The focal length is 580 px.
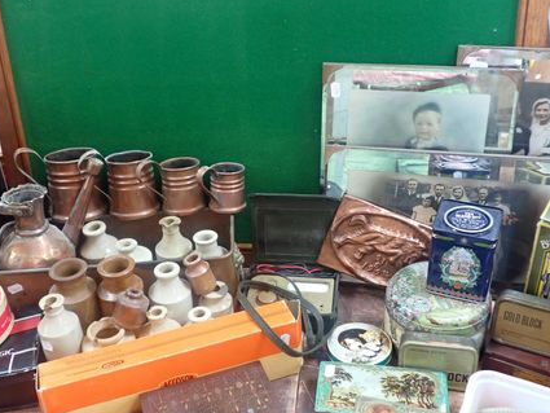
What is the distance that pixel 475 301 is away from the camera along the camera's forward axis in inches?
36.7

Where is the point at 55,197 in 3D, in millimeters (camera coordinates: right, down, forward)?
(-431, -18, 1131)

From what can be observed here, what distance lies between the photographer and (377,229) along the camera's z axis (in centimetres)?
109

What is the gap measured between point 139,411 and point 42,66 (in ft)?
2.34

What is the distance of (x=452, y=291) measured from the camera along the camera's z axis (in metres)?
0.95

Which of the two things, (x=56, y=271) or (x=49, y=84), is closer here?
(x=56, y=271)

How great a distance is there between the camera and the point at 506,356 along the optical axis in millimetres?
895

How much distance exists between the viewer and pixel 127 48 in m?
1.13

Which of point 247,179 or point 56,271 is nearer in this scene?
point 56,271

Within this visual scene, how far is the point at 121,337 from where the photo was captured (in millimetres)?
892

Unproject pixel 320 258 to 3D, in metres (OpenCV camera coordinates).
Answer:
(0.09, 0.10, 1.13)

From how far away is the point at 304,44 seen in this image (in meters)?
1.09

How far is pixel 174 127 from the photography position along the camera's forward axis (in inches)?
47.1

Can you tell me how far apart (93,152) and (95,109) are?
0.12 m

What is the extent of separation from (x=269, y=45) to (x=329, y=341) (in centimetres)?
55

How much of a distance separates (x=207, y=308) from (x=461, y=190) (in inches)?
20.0

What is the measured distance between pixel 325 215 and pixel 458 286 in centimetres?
30

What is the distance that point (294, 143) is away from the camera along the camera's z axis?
1.18 metres

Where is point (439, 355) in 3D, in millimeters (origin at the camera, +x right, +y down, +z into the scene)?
(250, 226, 894)

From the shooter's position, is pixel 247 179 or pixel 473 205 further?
pixel 247 179

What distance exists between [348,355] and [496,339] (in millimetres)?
231
